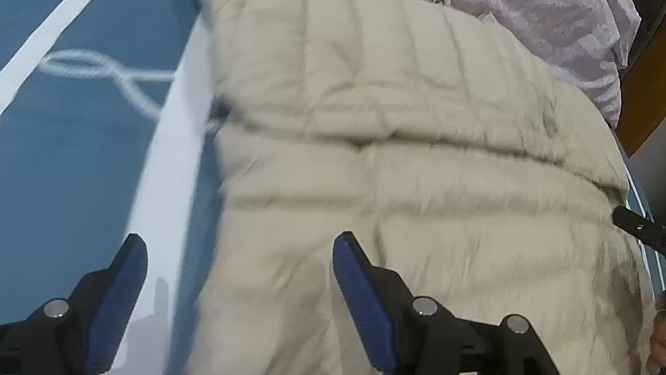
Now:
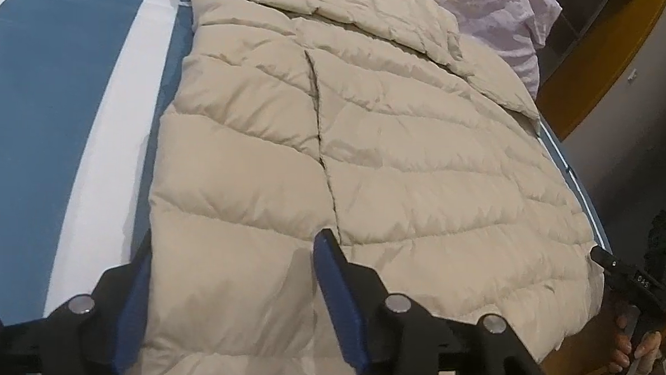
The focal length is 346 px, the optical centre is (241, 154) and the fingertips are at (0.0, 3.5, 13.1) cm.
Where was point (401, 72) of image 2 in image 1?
[496, 211]
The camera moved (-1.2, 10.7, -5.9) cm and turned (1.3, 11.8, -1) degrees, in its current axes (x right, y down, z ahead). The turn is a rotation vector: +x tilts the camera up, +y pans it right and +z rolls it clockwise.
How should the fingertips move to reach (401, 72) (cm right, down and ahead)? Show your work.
Same point in image 1: (496, 211)
Lens distortion: too large to triangulate
Depth by eye ≈ 25.6 cm
Right of the camera ≈ 13.1 cm
Down from the camera ≈ -6.7 cm
From the fingertips = (right, down, depth) − fingertips = (13.1, -6.7, 25.6) − (0.0, 3.5, 13.1) = (13.1, -10.2, 12.5) cm
Would the fingertips close on that exact spot? no
